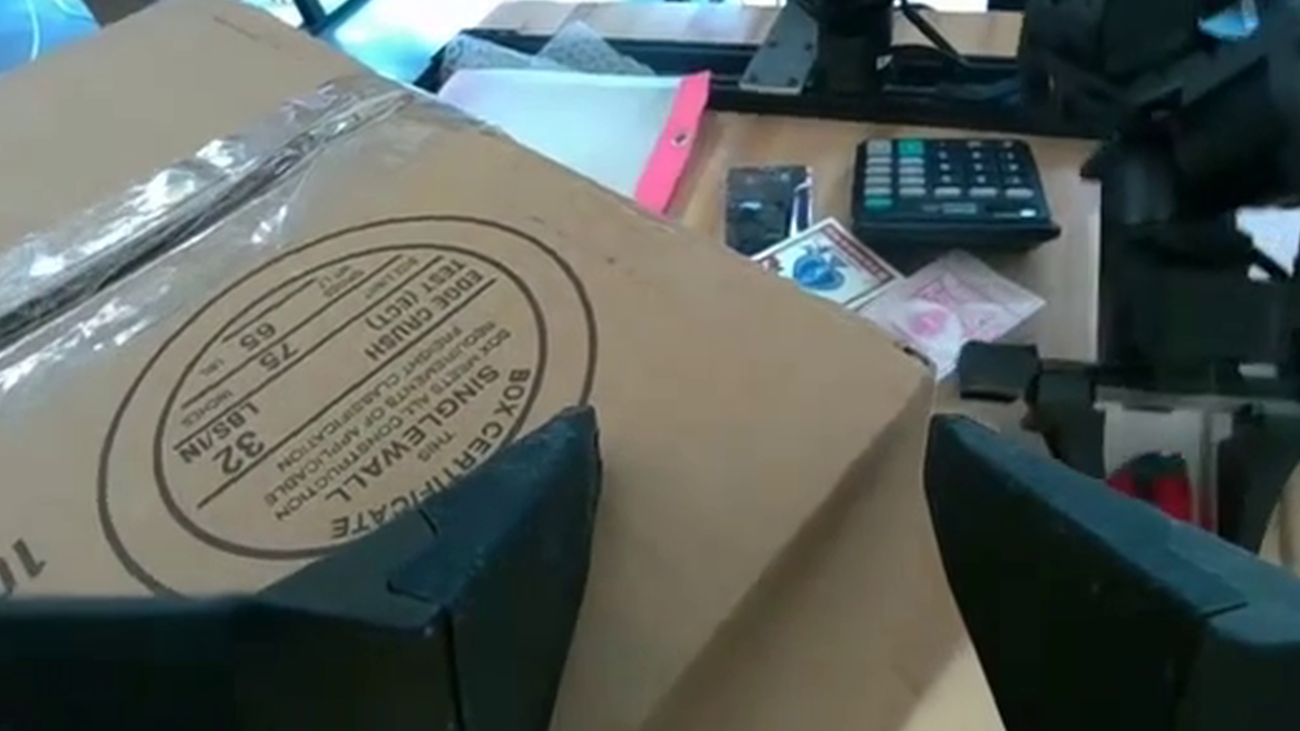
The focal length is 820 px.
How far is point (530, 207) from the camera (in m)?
0.14
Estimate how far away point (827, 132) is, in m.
0.62
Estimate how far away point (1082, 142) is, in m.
0.58
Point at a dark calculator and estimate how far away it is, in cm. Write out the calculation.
Location: (948, 195)
Opposite edges: (852, 197), (1044, 197)
Size in the image = 1044 - 852 = 192 px
Actual size: about 11.6 cm
Distance from the camera = focal length * actual size / size in the image = 820 * 11.6 / 192 = 49.5 cm
